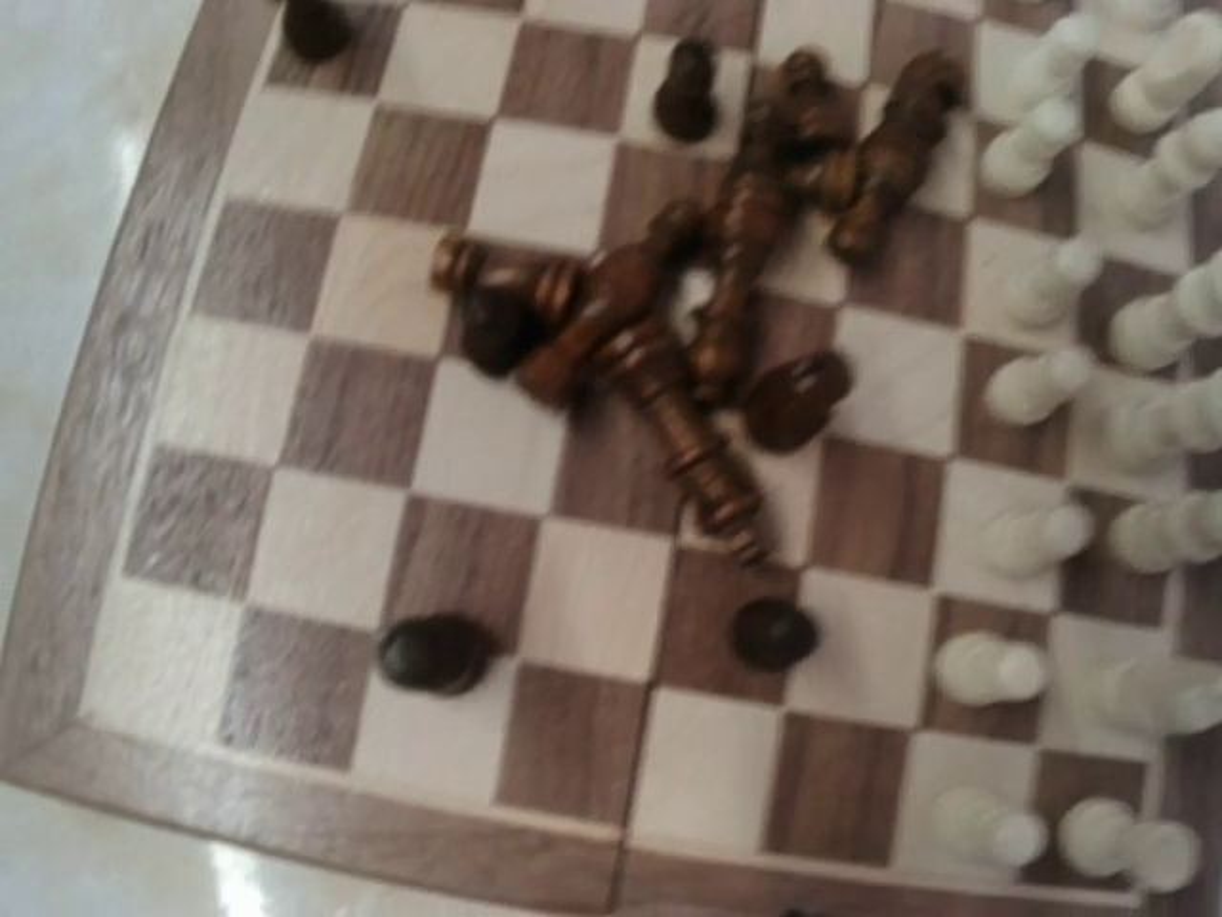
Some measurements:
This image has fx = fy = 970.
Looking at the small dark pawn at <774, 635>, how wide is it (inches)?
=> 0.6 inches.
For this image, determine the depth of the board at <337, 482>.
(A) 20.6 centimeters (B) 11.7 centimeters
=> A
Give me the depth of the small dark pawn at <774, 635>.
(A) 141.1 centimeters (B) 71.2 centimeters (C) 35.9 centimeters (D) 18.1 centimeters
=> D
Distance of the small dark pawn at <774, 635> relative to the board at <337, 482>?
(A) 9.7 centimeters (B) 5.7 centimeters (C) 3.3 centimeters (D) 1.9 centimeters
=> A
